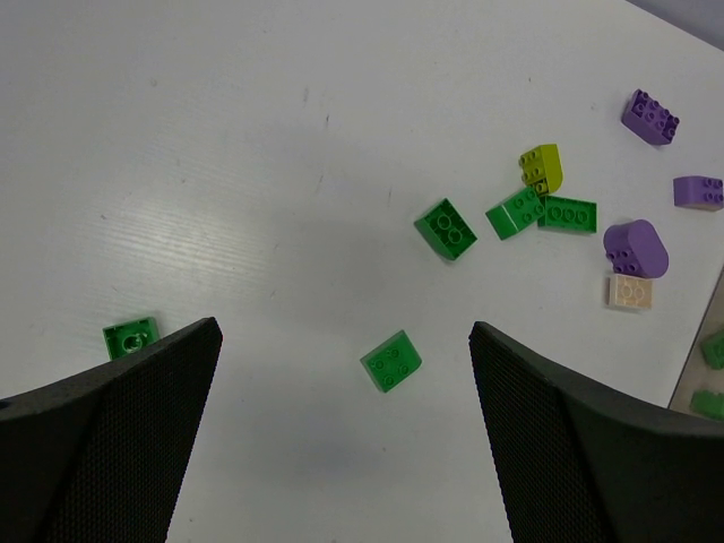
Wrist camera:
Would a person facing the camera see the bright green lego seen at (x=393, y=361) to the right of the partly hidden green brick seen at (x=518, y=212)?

Yes.

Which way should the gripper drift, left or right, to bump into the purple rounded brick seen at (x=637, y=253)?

Right.

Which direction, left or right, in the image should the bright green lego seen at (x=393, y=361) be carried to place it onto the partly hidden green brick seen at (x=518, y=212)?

Right.

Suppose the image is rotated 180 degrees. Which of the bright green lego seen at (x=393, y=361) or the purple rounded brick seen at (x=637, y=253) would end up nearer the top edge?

The bright green lego.

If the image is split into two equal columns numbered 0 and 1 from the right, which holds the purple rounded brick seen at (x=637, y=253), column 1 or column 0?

Column 0.

